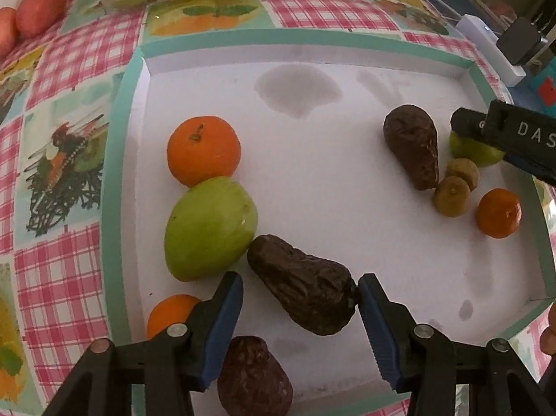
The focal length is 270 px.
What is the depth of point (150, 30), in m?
0.180
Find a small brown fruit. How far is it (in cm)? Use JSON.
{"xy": [452, 196], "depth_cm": 15.1}
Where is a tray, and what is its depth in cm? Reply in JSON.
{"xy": [326, 184], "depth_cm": 16.0}
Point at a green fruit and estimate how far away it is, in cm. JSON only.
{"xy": [212, 223], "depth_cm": 10.9}
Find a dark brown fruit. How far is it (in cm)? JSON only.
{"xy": [316, 289], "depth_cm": 10.1}
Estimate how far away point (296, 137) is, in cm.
16.7
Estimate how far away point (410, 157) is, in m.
0.158
